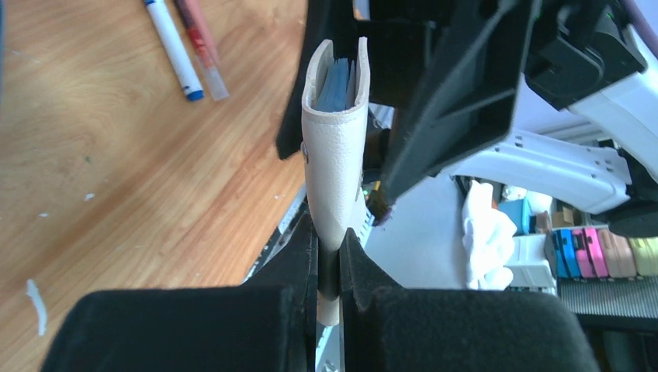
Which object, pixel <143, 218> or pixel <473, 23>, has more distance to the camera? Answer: Pixel <143, 218>
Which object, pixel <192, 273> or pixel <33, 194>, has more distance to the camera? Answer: Pixel <192, 273>
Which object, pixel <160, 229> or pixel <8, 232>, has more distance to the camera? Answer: Pixel <160, 229>
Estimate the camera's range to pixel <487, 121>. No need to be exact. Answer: About 0.17 metres
